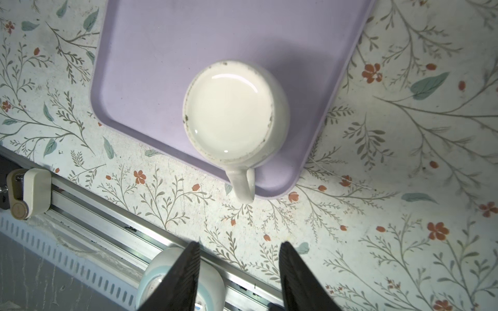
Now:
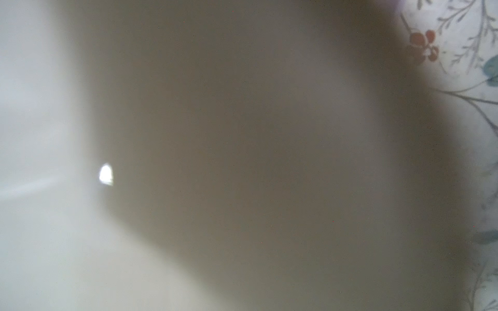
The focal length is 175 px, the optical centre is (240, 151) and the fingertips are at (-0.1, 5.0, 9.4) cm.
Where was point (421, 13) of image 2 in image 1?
[371, 53]
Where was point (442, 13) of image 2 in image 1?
[385, 53]
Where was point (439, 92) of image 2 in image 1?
[382, 100]
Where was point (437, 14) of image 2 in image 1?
[381, 54]
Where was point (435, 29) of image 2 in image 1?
[380, 63]
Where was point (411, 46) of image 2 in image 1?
[365, 72]
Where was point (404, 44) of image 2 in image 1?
[361, 70]
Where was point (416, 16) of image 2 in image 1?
[368, 54]
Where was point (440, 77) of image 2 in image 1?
[383, 92]
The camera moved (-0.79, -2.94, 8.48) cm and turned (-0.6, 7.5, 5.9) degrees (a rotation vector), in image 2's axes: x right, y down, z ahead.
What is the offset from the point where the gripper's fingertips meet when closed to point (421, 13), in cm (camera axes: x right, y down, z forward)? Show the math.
In image 1: (371, 53)
Lens distortion: small
With the camera's turn undone = (371, 53) rotated by (0.6, -7.5, -5.9) degrees = (329, 48)
Shift in x = 329 − 421 = -92 px
Pixels from centre = 329 − 240 = 89 px
Depth = (focal length × move right − pixels from centre × move ahead) ÷ shift = (175 × (-0.79) − 89 × 8.48) ÷ (-92) = (-138.25 − 754.72) ÷ (-92) = -892.97 ÷ (-92) = 9.7 cm
Right of the camera ≈ 10.1 cm
Down from the camera ≈ -7.2 cm
Offset = (right, down, depth) − fingertips = (10.1, -7.2, 9.7) − (-0.1, 5.0, 9.4) = (10.2, -12.2, 0.3) cm
Between the fingers? no
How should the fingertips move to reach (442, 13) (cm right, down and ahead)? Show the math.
In image 1: (385, 53)
Lens distortion: small
With the camera's turn undone = (385, 53) rotated by (0.6, -7.5, -5.9) degrees = (341, 47)
Shift in x = 341 − 442 = -101 px
Pixels from centre = 341 − 240 = 101 px
Depth = (focal length × move right − pixels from centre × move ahead) ÷ shift = (175 × (-0.79) − 101 × 8.48) ÷ (-101) = (-138.25 − 856.48) ÷ (-101) = -994.73 ÷ (-101) = 9.8 cm
Right of the camera ≈ 11.4 cm
Down from the camera ≈ -7.3 cm
Offset = (right, down, depth) − fingertips = (11.4, -7.3, 9.8) − (-0.1, 5.0, 9.4) = (11.5, -12.3, 0.4) cm
Between the fingers? no
